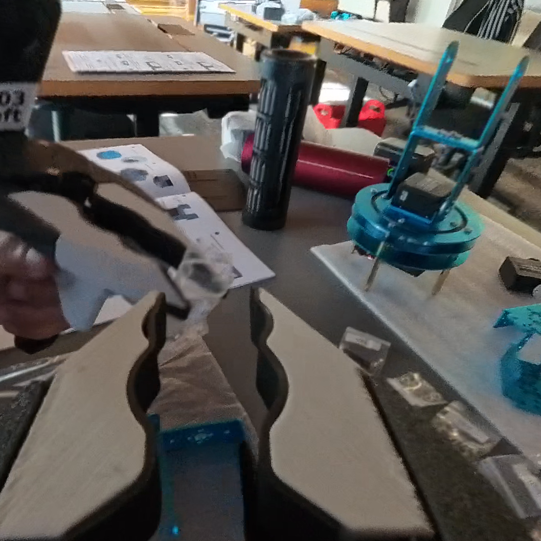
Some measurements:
Measured from the camera, the farther of the spot at pixel <519, 155> and the spot at pixel <303, 314> is the spot at pixel <519, 155>.
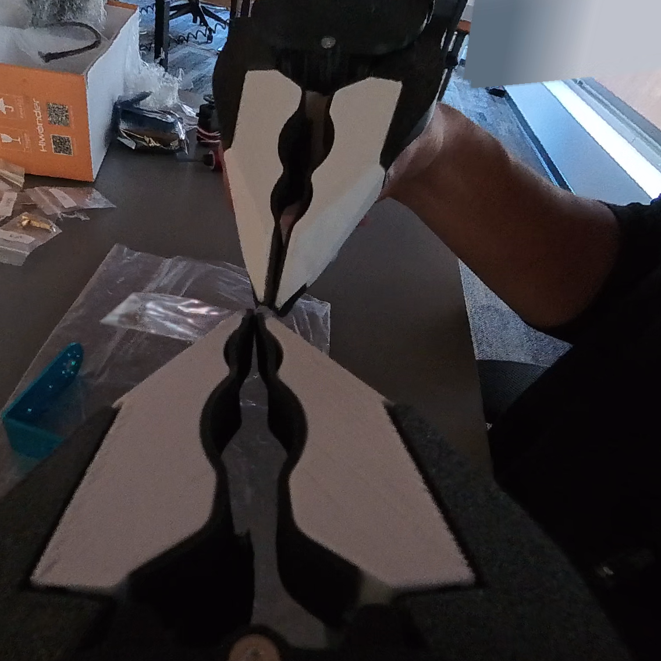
Measured from the camera, the farther of the spot at pixel <337, 435> and the spot at pixel <87, 519> is the spot at pixel <337, 435>.
